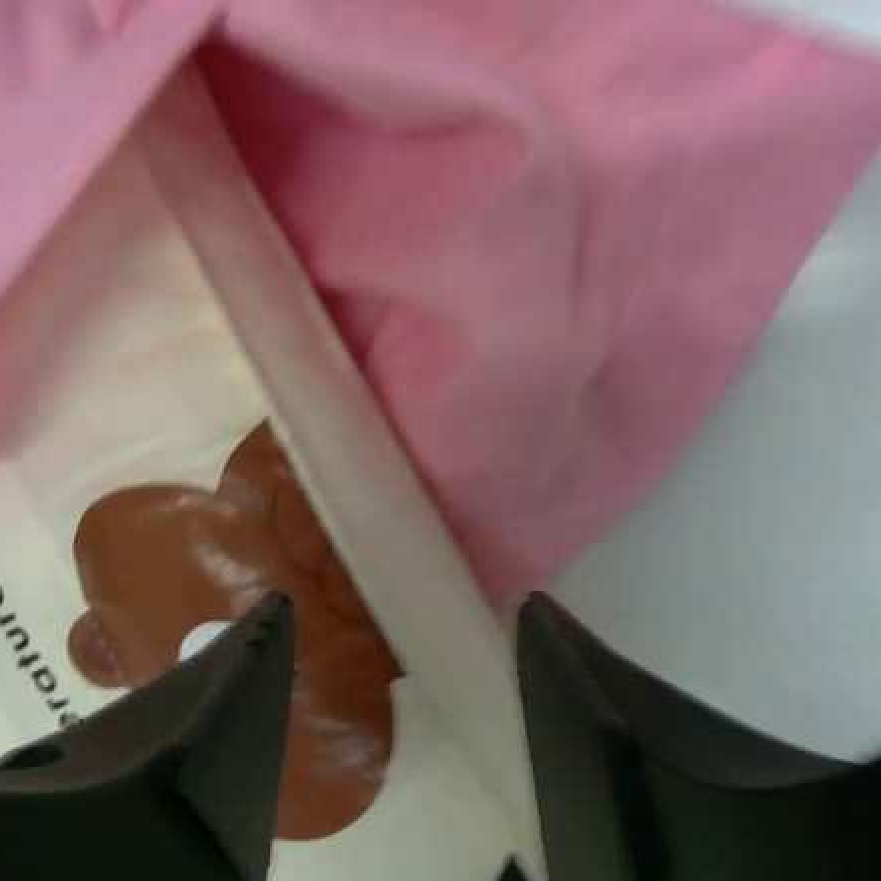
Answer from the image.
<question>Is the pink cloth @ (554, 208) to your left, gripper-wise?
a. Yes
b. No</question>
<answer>b. No</answer>
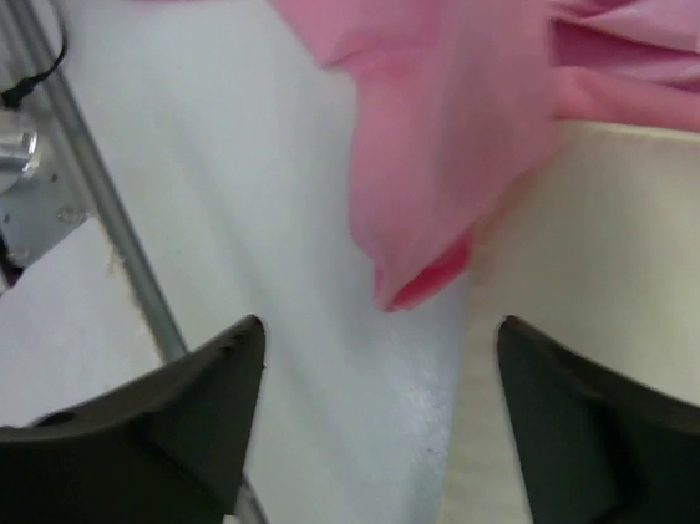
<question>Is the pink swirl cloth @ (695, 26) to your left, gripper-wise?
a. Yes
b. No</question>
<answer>b. No</answer>
